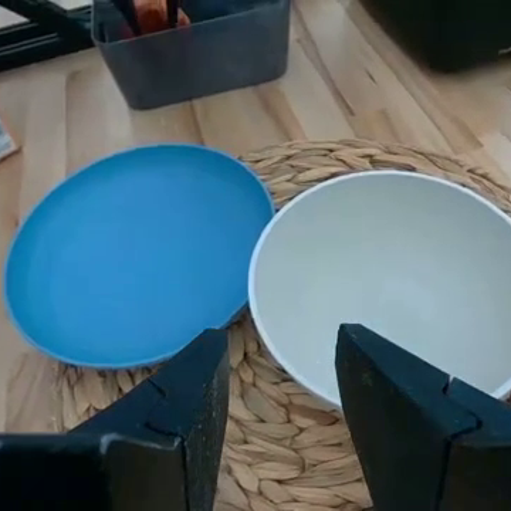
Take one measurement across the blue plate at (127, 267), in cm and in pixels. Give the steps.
Real span ≈ 19.4 cm
Edge pixels: (17, 324), (263, 185)
Span in pixels = √((263 - 17)² + (324 - 185)²) = 283 px
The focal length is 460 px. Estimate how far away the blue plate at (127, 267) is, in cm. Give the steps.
Distance = focal length × real span / span in pixels = 460 × 19.4 / 283 = 31.5 cm
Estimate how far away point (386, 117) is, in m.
0.433
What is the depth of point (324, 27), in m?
0.538
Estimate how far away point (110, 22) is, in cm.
49.3
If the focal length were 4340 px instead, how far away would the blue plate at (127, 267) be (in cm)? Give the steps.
Distance = focal length × real span / span in pixels = 4340 × 19.4 / 283 = 297.5 cm
